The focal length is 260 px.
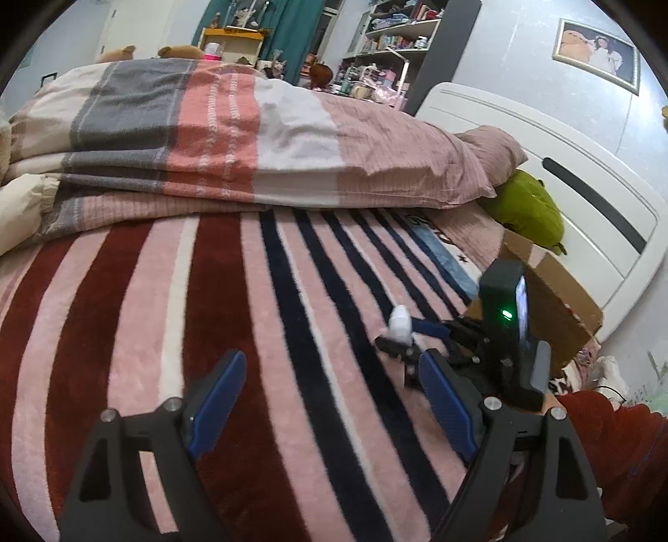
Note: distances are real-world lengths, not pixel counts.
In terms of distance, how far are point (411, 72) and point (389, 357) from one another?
1879mm

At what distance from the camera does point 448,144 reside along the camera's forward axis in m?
0.556

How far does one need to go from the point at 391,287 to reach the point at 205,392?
0.354 m

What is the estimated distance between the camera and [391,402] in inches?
9.59

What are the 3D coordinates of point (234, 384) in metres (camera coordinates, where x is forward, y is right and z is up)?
(0.099, -0.043, -0.045)

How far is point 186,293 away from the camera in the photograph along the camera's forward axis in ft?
0.852

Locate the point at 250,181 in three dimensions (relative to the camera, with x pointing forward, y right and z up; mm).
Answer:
(394, -140, 171)

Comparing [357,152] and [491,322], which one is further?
[357,152]

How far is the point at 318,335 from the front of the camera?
0.283m

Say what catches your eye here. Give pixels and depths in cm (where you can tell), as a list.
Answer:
- green plush [526,209]: 61.5 cm
- folded plaid quilt [208,138]: 33.8 cm
- white bottle [399,323]: 28.9 cm
- white headboard [563,175]
- brown cardboard box [555,292]
- striped blanket [208,313]: 25.2 cm

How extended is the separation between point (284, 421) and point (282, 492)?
65 millimetres

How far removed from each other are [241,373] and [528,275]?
0.927 feet

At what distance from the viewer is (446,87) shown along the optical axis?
1.070m

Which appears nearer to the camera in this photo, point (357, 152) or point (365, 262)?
point (365, 262)

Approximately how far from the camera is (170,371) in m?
0.187

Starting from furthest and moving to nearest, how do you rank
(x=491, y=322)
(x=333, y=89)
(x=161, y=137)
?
(x=333, y=89)
(x=161, y=137)
(x=491, y=322)

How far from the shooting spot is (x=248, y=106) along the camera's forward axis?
1.260 ft

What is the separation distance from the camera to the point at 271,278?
1.083 ft
